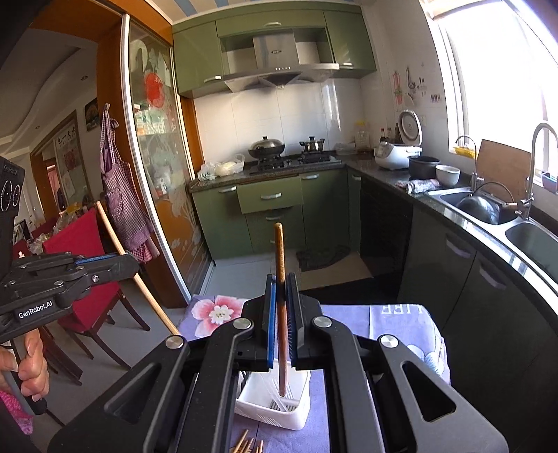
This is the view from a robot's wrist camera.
Which object, the surface at (103, 271) or the surface at (381, 302), has more distance to the camera?
the surface at (381, 302)
Checking: how far is the surface at (354, 158) from my camera right now?
1.72 meters
Does the surface at (161, 77) or the surface at (288, 149) sit farther from the camera?
the surface at (288, 149)
What depth does the camera see the surface at (329, 256) at?
1.85 meters
distance camera the surface at (294, 159)
1.87 meters
